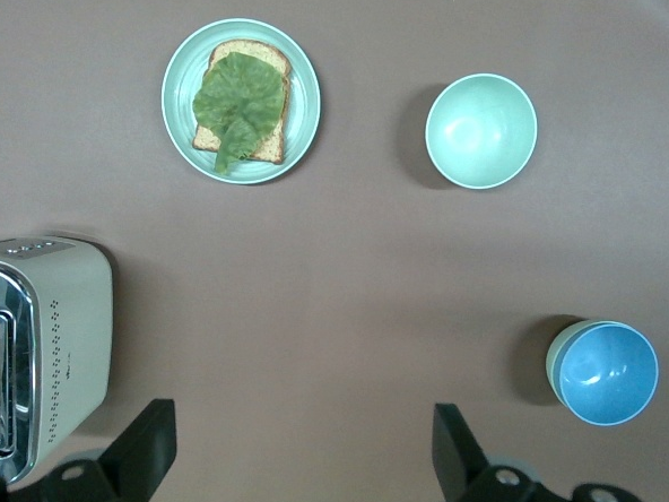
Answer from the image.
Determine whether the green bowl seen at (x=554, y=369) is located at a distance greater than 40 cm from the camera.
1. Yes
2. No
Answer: 1.
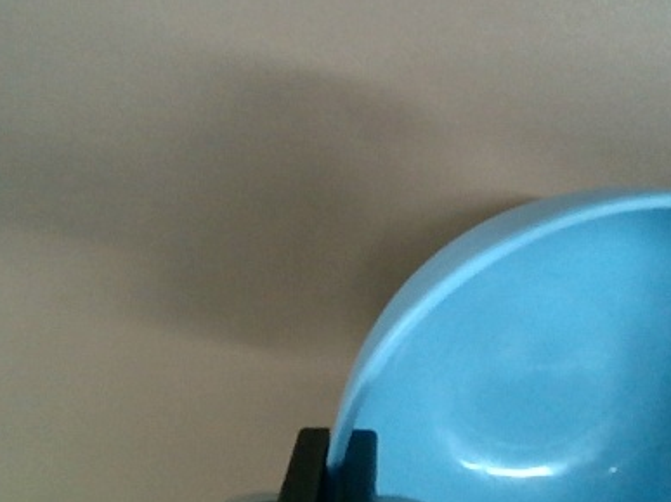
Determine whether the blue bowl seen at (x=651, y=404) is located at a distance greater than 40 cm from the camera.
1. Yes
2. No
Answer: 2.
